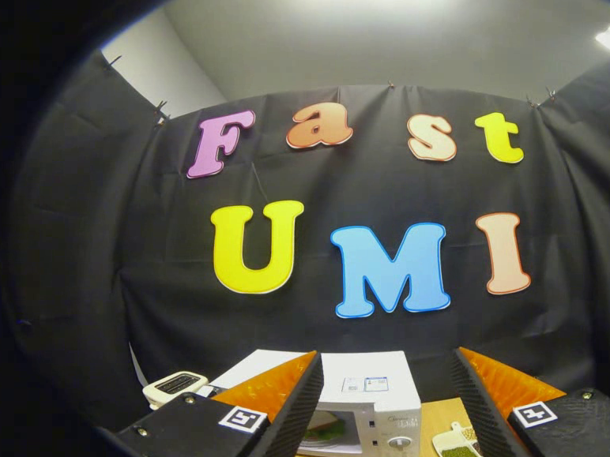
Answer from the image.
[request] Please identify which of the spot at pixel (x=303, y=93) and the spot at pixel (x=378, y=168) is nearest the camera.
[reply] the spot at pixel (x=378, y=168)
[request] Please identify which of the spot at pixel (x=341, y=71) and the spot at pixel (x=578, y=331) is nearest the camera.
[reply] the spot at pixel (x=578, y=331)
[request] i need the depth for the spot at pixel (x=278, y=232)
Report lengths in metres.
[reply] 0.743 m
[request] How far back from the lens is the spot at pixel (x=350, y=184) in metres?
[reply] 0.763 m
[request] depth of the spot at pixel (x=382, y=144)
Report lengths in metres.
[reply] 0.775 m
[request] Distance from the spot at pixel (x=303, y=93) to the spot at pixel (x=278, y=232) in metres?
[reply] 0.636 m
